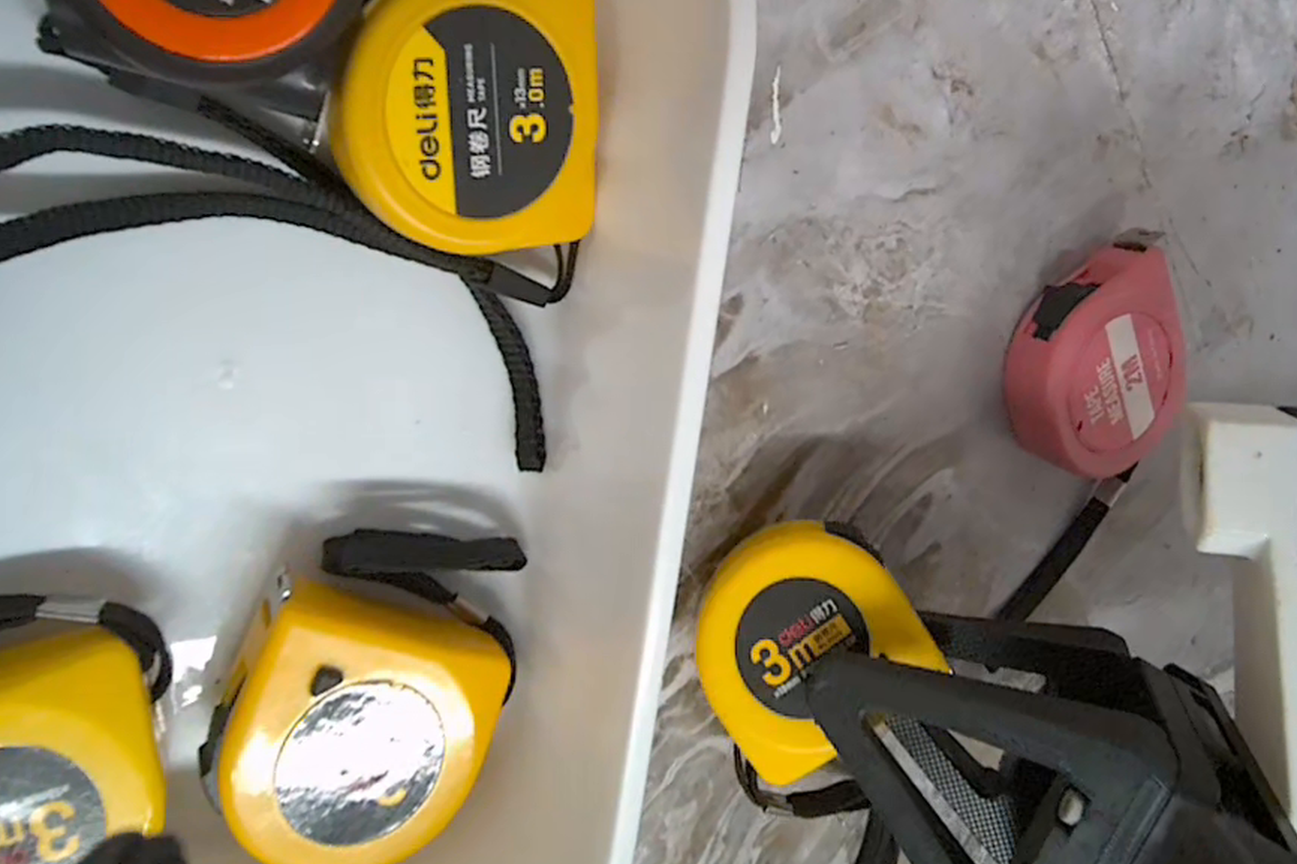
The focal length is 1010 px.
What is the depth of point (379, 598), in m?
0.23
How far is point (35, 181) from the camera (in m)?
0.20
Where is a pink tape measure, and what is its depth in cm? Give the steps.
Position in the image: (1098, 340)
Edge pixels: (1083, 263), (1104, 478)
Span in the image = √((1104 − 1083)² + (478 − 263)²) = 216 px
Real span ≈ 6.3 cm
Distance from the camera = focal length × real span ÷ span in the image = 1010 × 6.3 ÷ 216 = 29.5 cm
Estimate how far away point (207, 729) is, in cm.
23.1
